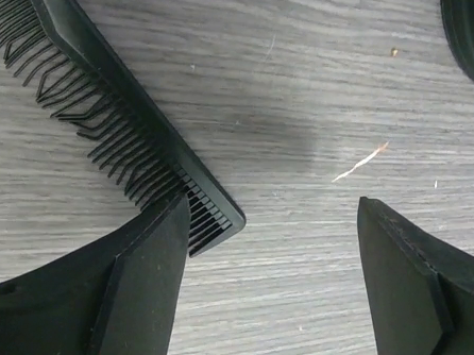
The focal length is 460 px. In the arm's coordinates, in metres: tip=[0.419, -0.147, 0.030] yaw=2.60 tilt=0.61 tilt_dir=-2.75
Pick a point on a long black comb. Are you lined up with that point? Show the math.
Long black comb: pixel (40, 29)
Going straight down, the gripper lands at: (254, 185)
Gap right in the image ≈ -0.059 m
Gap up in the image ≈ 0.057 m
Image right, in the arm's axes = (cos(yaw), sin(yaw)) = (cos(2.60), sin(2.60)) = (-0.857, 0.516)
Image up, in the arm's axes = (-sin(yaw), cos(yaw)) = (-0.516, -0.857)
Move = gap right * image right + gap up * image up = -0.059 * (-0.857, 0.516) + 0.057 * (-0.516, -0.857) = (0.021, -0.079) m
Target = tip + move = (0.419, -0.147) + (0.021, -0.079) = (0.440, -0.226) m
Distance to move = sqrt(0.021^2 + (-0.079)^2) = 0.082 m
Lined up (within 0.02 m)? 0.082 >= 0.02, so no
